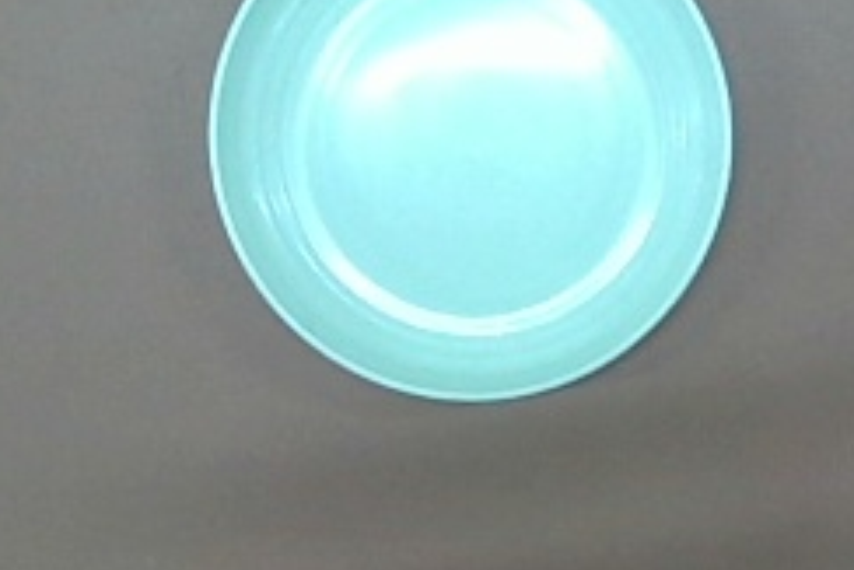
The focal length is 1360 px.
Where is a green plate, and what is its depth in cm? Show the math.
Pixel: (467, 117)
Edge pixels: (211, 136), (729, 136)
Size in the image = 729 - 211 = 518 px
Actual size ≈ 19.6 cm
Depth = focal length × actual size / size in the image = 1360 × 19.6 / 518 = 51.5 cm
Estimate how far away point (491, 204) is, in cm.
53.3
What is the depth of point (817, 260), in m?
0.545
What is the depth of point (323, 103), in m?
0.523
